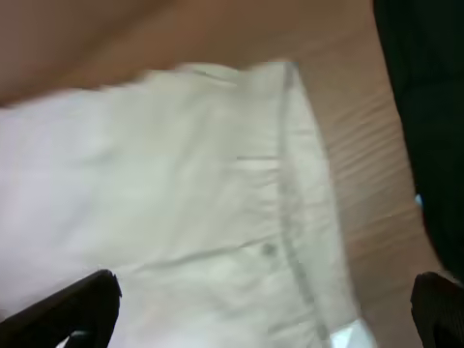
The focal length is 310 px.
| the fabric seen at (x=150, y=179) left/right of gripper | left |
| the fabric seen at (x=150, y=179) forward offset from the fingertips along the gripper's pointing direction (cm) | 28.6 |
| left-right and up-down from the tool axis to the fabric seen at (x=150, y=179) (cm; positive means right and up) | [-14.8, -10.1] |
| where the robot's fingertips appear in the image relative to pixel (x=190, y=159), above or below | below |
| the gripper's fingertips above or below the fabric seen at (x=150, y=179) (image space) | below |
